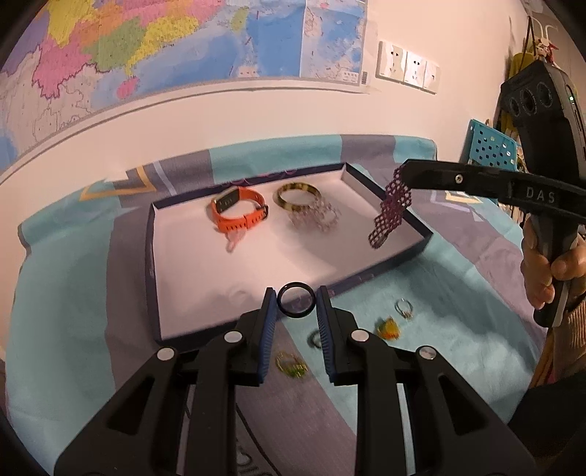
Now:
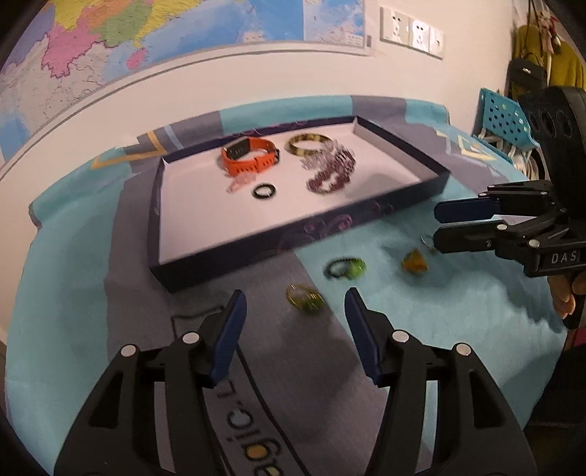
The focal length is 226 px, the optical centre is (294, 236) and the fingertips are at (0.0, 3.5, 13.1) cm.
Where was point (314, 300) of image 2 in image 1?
[299, 370]
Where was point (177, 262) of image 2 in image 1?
[178, 337]
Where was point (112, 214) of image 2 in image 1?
[105, 254]
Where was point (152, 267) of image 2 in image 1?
[155, 340]
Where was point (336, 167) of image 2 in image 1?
[322, 227]
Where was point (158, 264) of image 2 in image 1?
[160, 339]
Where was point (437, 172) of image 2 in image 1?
[421, 233]
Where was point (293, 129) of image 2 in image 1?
[282, 178]
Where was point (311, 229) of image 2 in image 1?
[297, 304]
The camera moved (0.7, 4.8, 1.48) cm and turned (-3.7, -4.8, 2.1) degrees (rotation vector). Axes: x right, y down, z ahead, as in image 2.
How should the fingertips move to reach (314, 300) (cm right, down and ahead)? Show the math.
Same point in image 1: (299, 370)
Lens distortion: too large to triangulate
Depth by eye ≈ 13.4 cm
Right of the camera = (x - centre x) * depth / focal length = (314 - 294) * 13.4 / 226 = 1.2 cm
Down from the camera = (y - centre y) * depth / focal length = (300 - 236) * 13.4 / 226 = 3.8 cm
From the fingertips = (right, down, depth) - fingertips = (1.2, 3.8, 13.4) - (0.0, 3.5, 13.1) = (1.2, 0.3, 0.3) cm
Between the fingers? yes
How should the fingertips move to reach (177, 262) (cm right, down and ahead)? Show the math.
Same point in image 1: (178, 337)
Lens distortion: too large to triangulate
Depth by eye ≈ 12.7 cm
Right of the camera ≈ -7.4 cm
Down from the camera ≈ 1.6 cm
From the fingertips = (right, down, depth) - fingertips = (-7.4, 1.6, 12.7) - (0.0, 3.5, 13.1) = (-7.4, -1.9, -0.4) cm
Between the fingers? no
